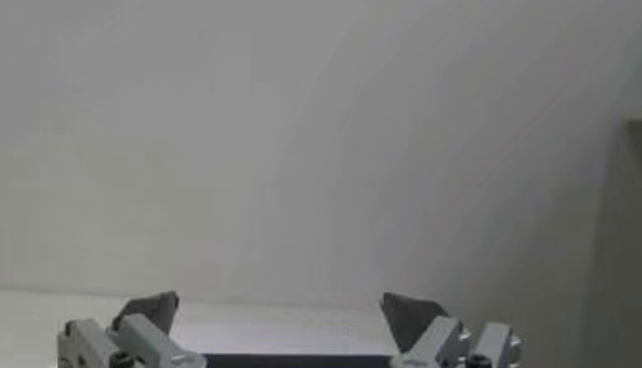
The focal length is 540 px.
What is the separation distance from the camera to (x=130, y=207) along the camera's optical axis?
67.7 centimetres

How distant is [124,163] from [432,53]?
429 mm

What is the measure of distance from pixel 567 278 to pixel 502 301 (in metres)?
0.097

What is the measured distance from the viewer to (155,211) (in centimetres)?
68.2

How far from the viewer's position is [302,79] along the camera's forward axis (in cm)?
70.3

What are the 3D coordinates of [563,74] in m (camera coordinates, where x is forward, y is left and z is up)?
(0.766, -0.324, 0.148)

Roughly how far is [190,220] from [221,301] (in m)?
0.114

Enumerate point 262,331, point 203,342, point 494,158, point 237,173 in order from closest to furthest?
point 203,342 < point 262,331 < point 237,173 < point 494,158

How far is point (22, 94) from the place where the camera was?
2.135 feet

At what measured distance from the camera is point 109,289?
0.675 meters

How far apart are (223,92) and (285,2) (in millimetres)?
142

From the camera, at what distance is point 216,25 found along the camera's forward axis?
2.234 feet

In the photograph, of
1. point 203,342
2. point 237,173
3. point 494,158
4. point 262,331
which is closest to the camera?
point 203,342

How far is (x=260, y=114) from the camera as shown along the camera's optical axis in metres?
0.696

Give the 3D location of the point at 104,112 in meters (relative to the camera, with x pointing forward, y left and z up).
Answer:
(0.666, 0.280, 0.093)

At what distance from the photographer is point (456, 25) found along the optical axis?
2.406ft

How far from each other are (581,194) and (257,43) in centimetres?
49.0

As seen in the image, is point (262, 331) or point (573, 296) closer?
point (262, 331)

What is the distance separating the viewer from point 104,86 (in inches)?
26.16

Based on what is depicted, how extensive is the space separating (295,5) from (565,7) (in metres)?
0.363

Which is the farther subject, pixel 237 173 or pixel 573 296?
pixel 573 296

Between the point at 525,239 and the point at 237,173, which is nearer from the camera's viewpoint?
the point at 237,173

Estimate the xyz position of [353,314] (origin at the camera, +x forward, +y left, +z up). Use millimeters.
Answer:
(708, -39, -168)
